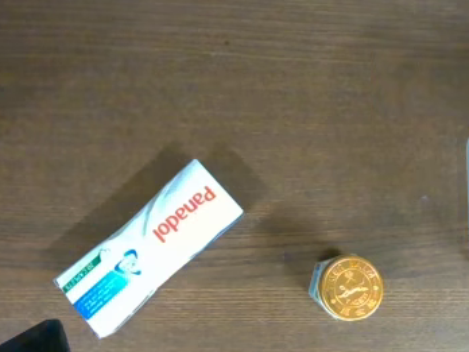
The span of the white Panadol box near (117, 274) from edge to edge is 1.8in.
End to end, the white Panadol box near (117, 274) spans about 4.7in.
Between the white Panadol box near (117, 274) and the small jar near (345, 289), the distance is 5.7in.
